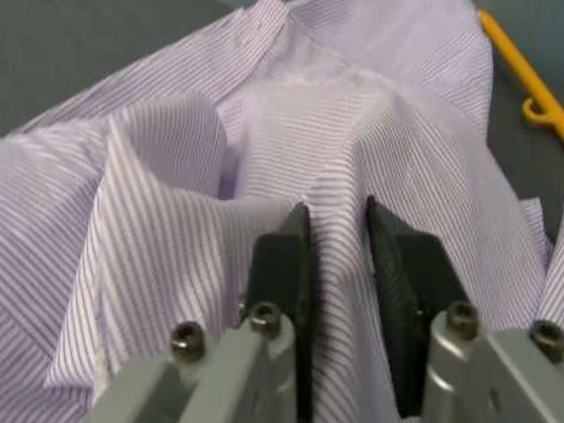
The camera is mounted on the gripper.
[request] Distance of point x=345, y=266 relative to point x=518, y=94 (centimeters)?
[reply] 29.8 centimeters
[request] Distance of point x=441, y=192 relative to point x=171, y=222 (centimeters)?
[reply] 12.4 centimeters
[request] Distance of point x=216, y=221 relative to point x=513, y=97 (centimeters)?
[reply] 31.3 centimeters
